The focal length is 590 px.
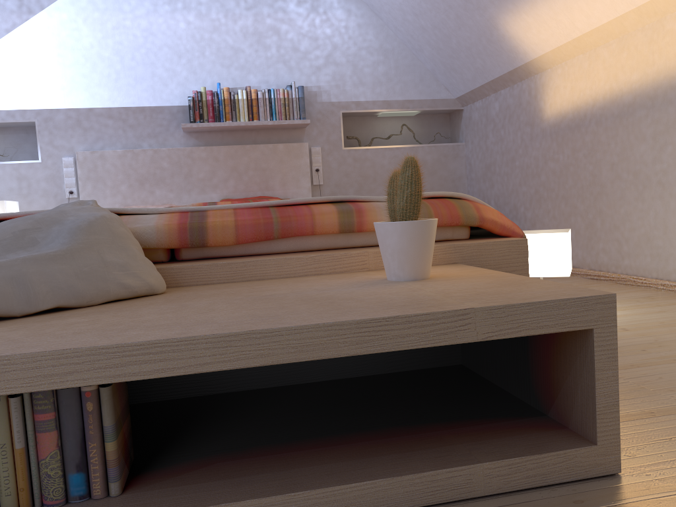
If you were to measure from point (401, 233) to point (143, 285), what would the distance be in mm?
571

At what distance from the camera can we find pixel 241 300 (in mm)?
1140

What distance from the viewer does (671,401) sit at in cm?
130

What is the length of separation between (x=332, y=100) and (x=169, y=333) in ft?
12.8

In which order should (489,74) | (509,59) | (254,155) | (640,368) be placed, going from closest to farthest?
(640,368) < (509,59) < (489,74) < (254,155)

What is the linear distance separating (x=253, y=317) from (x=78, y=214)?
64 cm

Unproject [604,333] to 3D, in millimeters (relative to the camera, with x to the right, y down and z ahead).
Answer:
(434, 131, 955)

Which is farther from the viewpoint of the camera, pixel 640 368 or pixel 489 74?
pixel 489 74

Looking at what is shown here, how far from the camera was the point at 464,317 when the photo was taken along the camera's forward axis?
0.90 metres

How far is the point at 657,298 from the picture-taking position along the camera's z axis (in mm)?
2552

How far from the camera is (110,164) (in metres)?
4.14

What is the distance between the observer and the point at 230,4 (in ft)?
14.2

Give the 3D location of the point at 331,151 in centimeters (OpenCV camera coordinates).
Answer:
(-5, -79, 456)

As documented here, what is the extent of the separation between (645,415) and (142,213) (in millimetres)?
1335

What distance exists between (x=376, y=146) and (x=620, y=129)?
7.49 feet

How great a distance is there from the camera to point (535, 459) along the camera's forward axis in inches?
37.1

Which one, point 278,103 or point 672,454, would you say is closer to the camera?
point 672,454

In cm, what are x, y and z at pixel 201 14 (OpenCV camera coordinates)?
(-101, -175, 430)

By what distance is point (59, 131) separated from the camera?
415 centimetres

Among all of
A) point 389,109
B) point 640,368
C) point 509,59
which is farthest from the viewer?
point 389,109

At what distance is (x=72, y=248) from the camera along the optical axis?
121 cm

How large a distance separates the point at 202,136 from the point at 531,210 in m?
2.40
